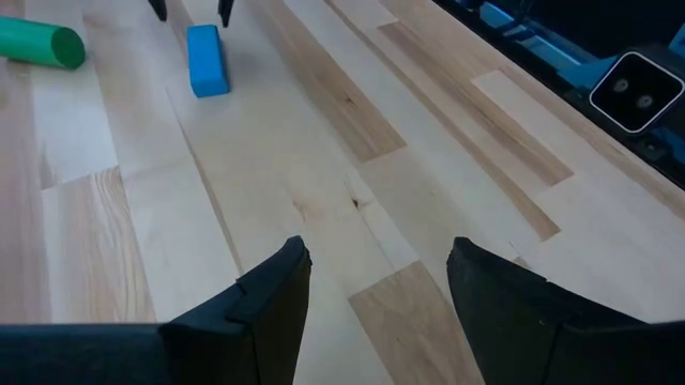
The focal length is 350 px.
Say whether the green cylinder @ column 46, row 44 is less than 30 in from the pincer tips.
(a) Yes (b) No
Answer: (a) Yes
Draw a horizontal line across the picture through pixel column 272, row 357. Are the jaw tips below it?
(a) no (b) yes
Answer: (a) no
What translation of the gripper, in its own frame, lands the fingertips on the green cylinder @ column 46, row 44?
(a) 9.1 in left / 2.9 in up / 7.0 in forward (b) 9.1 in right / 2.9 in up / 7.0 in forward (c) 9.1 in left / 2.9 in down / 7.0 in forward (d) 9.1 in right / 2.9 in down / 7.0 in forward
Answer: (a) 9.1 in left / 2.9 in up / 7.0 in forward
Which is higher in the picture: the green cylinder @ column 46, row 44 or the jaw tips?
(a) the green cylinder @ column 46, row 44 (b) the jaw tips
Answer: (a) the green cylinder @ column 46, row 44
